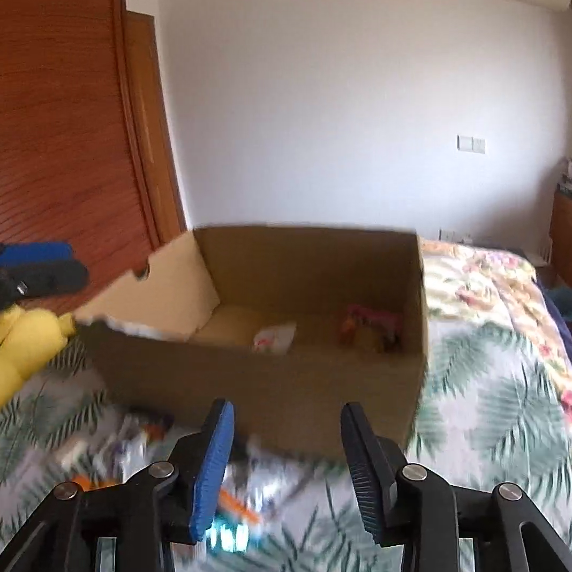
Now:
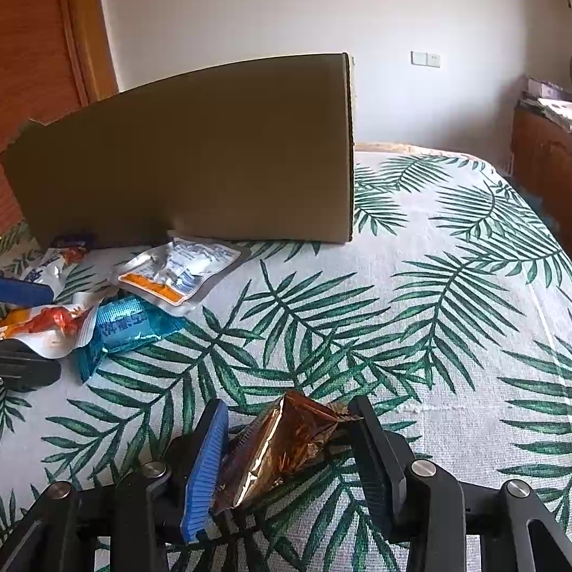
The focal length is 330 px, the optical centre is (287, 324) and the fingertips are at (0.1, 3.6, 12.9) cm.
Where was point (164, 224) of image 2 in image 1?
[243, 434]
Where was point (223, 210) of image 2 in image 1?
[295, 431]
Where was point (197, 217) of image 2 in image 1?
[272, 436]
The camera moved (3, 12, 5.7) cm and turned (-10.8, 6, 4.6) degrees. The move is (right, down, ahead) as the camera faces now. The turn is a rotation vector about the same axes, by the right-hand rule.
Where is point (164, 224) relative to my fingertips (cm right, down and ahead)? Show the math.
Match in image 1: (243, 434)
Lens distortion: too large to triangulate
Estimated depth ≈ 22.2 cm
Right of the camera ≈ -9.0 cm
Down from the camera ≈ -7.3 cm
From the fingertips = (right, down, depth) - fingertips = (-9.0, -7.3, 22.2) - (0.1, 3.6, 12.9) = (-9.1, -10.9, 9.3) cm
Between the fingers? no
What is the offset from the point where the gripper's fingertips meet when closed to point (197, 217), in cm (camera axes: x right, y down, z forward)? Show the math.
Match in image 1: (272, 436)
Lens distortion: too large to triangulate
Estimated depth ≈ 21.3 cm
Right of the camera ≈ -6.2 cm
Down from the camera ≈ -7.4 cm
From the fingertips = (right, down, depth) - fingertips = (-6.2, -7.4, 21.3) - (0.1, 3.6, 12.9) = (-6.3, -11.0, 8.4) cm
Between the fingers? no
